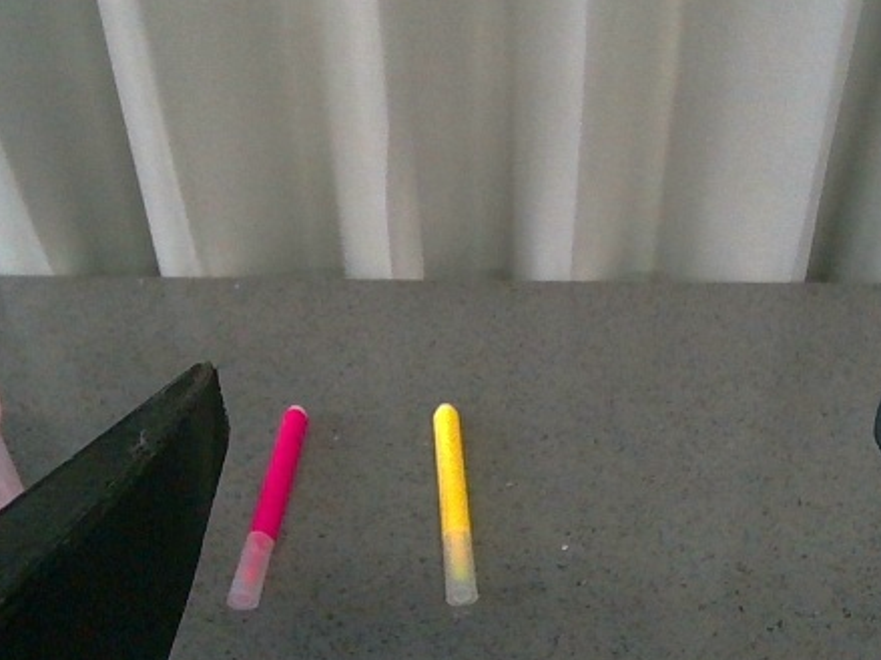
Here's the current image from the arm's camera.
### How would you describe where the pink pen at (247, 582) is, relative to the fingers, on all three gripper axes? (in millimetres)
left by 123, down by 294 and forward by 178

